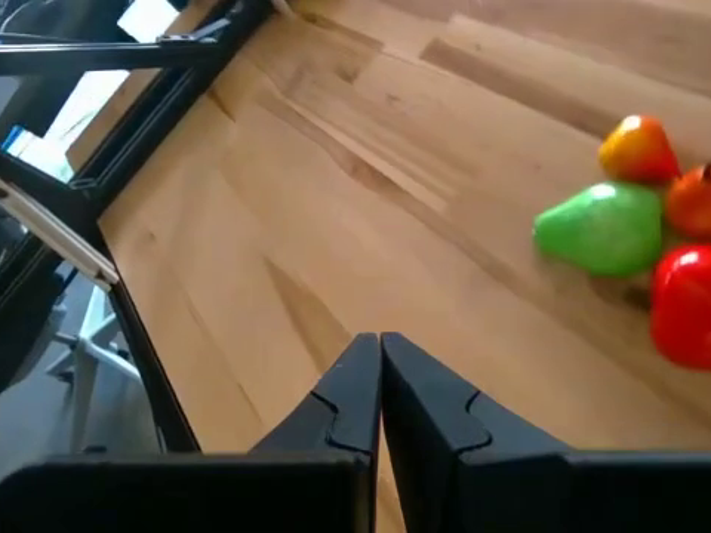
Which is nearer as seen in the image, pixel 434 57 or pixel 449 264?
pixel 449 264

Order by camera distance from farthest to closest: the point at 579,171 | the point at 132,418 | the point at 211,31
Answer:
the point at 132,418, the point at 211,31, the point at 579,171

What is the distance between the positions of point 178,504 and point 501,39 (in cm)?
36.8

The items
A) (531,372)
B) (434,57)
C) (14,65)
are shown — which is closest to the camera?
(531,372)

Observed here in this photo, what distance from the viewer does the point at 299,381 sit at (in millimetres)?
307

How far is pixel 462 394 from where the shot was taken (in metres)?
0.074

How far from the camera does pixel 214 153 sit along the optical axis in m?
0.458

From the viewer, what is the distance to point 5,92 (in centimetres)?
63.0

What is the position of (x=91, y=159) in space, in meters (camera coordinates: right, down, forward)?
(-0.307, -0.125, 0.543)

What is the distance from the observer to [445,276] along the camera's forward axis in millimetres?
286

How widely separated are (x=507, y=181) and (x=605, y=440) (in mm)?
150

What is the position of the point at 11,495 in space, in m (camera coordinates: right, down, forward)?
(-0.024, 0.016, 0.033)

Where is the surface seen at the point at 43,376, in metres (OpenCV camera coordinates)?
(-1.302, 0.461, 1.940)

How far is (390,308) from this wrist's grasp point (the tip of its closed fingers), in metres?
0.187

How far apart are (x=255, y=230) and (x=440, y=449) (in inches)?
13.32

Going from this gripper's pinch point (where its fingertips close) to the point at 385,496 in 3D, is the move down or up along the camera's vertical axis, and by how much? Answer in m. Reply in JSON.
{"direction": "down", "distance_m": 0.103}

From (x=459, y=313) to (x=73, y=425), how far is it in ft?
6.010

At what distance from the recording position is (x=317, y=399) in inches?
2.80

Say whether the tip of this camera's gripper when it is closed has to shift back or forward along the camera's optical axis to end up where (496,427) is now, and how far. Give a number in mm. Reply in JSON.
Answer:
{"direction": "back", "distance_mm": 45}

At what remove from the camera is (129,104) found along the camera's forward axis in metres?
0.550

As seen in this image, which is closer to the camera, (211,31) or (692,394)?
(692,394)

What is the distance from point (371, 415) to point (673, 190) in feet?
0.722

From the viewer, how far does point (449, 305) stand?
27.7 cm

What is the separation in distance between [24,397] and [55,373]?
26.7 centimetres

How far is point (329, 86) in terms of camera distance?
16.10 inches

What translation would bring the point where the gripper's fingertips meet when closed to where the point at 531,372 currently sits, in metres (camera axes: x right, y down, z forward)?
(0.080, 0.035, 0.132)

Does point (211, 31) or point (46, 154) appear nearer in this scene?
point (211, 31)
